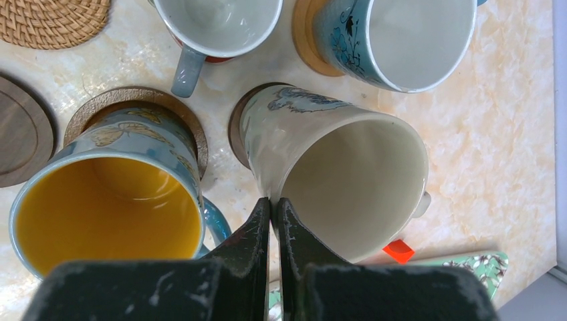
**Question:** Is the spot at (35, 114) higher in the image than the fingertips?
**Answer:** Yes.

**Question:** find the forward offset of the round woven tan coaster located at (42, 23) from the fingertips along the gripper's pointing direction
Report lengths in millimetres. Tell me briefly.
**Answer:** Roughly 118 mm ahead of the tips.

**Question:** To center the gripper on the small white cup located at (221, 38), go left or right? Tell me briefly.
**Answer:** Pretty sure it's left.

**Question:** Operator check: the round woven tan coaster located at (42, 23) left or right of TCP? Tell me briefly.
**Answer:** I'm going with left.

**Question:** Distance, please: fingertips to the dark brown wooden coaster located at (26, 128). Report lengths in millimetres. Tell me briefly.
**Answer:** It's 203 mm.

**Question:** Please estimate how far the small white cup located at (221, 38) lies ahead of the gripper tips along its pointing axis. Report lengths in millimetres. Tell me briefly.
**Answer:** The small white cup located at (221, 38) is 93 mm ahead.

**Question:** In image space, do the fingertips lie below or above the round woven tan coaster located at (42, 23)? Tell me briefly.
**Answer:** In the image, the fingertips are below the round woven tan coaster located at (42, 23).

